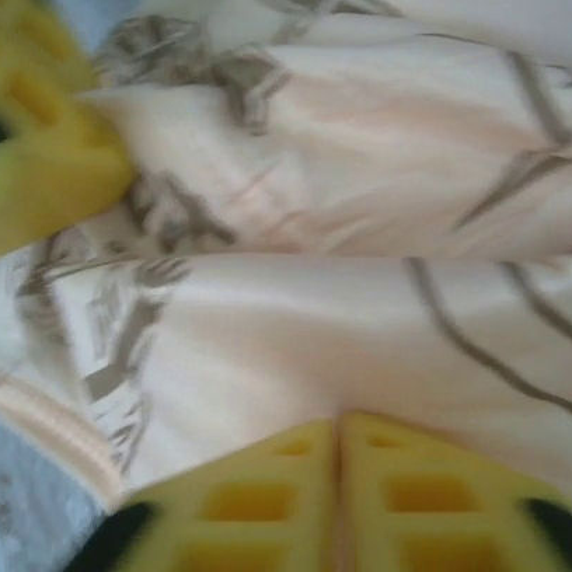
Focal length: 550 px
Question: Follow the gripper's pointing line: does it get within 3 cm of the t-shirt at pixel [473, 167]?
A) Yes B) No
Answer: B

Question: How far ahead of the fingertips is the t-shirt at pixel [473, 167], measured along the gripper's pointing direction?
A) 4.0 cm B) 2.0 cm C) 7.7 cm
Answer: B

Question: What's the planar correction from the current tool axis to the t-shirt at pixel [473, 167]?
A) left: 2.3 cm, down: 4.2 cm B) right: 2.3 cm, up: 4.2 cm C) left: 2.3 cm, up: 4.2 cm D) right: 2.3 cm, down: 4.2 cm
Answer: B

